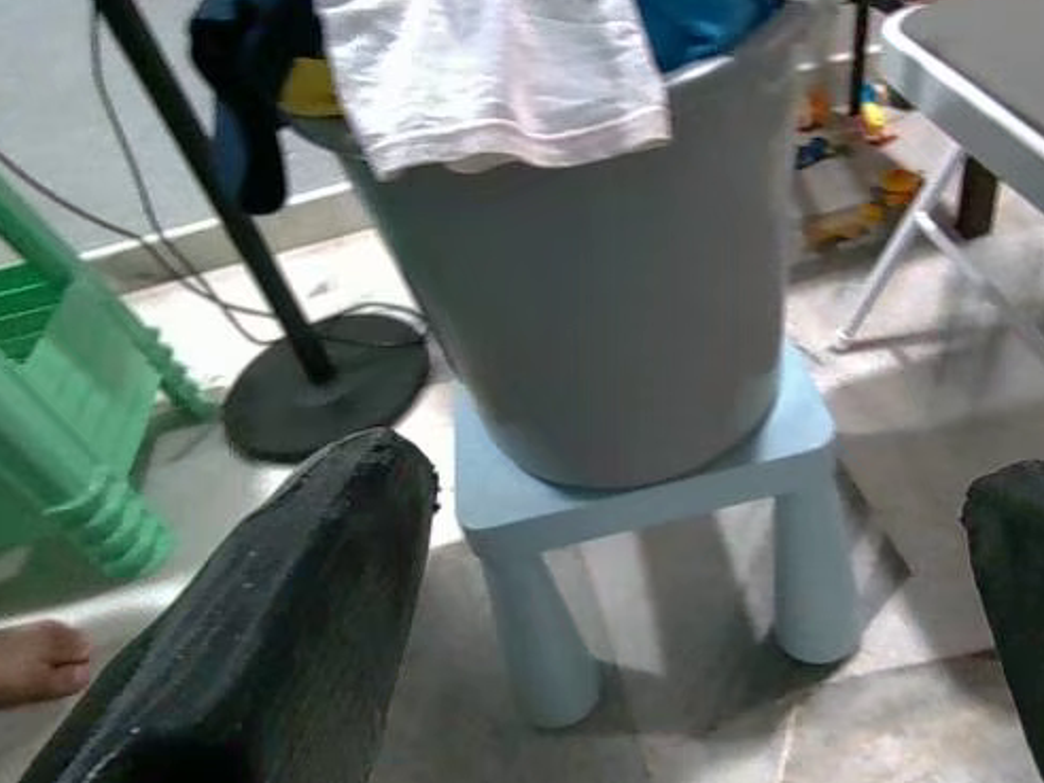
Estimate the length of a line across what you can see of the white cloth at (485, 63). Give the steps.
Actual size ≈ 13.7 cm
Opposite edges: (334, 73), (649, 53)
Apparent size = √((649 - 334)² + (73 - 53)²) = 316 px
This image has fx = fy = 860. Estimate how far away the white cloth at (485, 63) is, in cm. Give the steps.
Depth = focal length × actual size / apparent size = 860 × 13.7 / 316 = 37.3 cm
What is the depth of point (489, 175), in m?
0.41
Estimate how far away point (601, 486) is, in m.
0.64
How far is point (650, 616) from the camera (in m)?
0.92
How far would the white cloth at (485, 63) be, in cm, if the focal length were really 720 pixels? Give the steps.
Depth = focal length × actual size / apparent size = 720 × 13.7 / 316 = 31.2 cm
